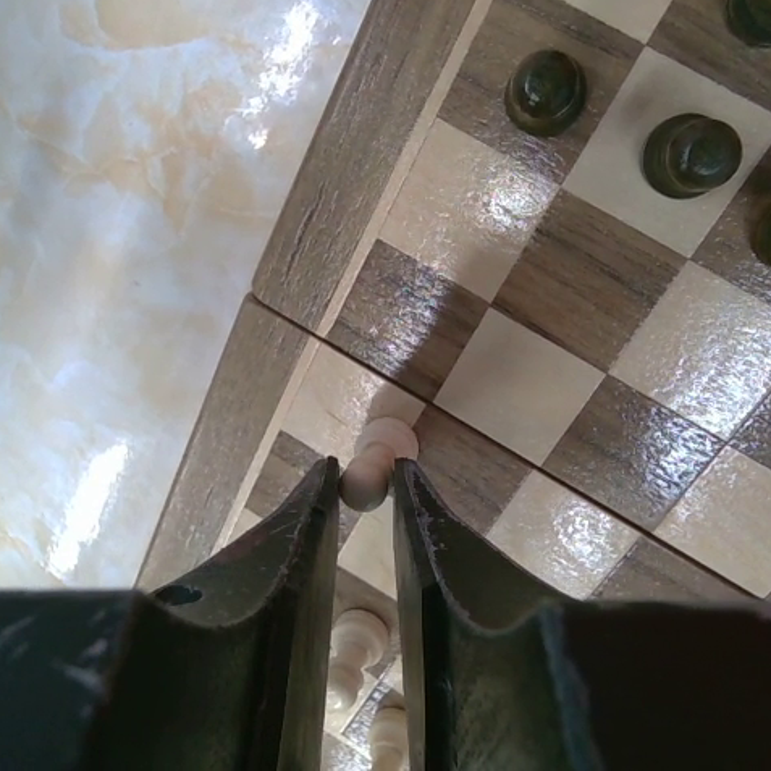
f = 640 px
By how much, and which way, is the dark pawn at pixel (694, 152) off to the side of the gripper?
Right 5.4 cm.
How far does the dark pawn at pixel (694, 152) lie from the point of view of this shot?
10.2 cm.
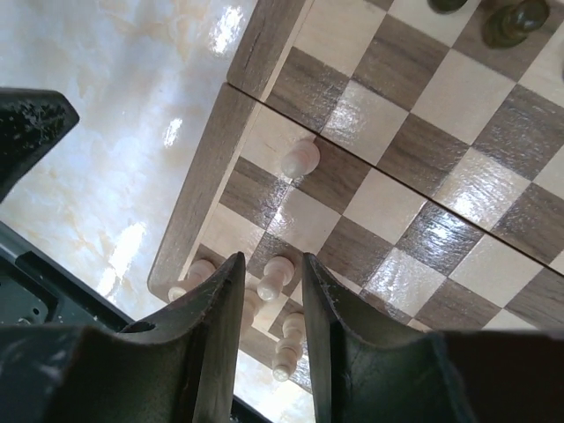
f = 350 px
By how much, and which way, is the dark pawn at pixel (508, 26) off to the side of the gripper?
Right 8.3 cm.
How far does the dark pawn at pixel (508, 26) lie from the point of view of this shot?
11.9 cm.
